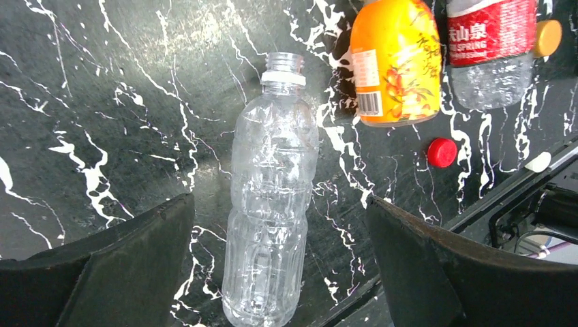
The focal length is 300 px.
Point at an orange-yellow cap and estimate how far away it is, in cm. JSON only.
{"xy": [547, 37], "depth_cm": 33.5}
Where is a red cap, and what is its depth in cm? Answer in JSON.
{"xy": [442, 152], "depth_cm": 31.6}
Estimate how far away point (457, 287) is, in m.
0.07
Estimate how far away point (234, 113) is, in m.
0.23
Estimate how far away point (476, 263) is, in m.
0.07
